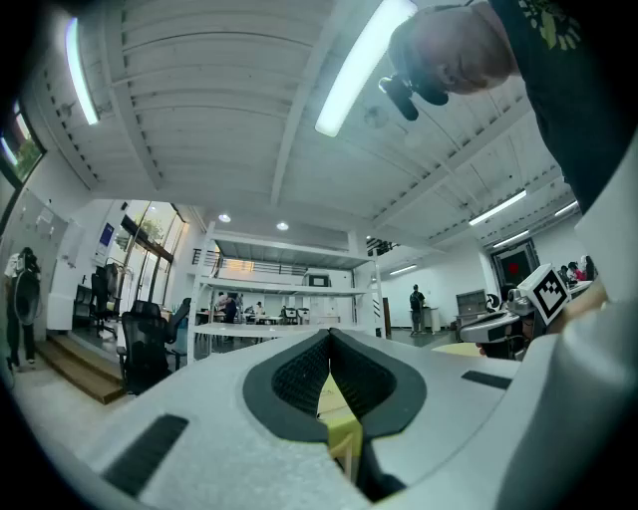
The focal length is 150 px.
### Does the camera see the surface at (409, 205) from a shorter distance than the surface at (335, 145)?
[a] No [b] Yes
[a]

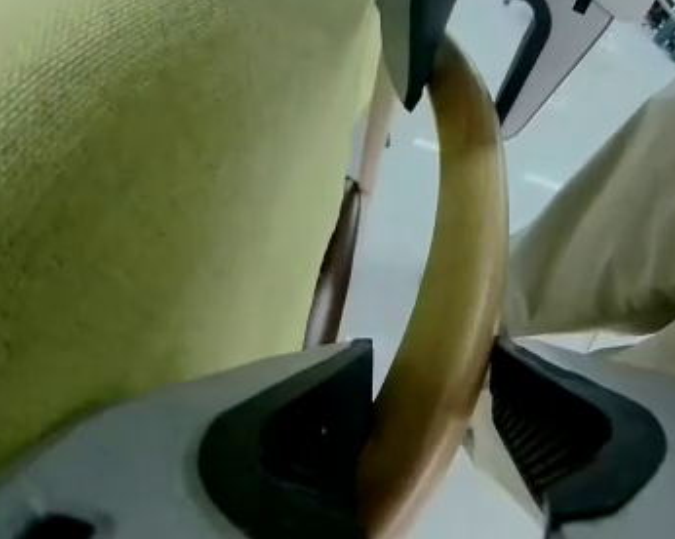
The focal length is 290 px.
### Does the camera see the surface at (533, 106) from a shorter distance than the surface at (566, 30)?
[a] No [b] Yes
[a]

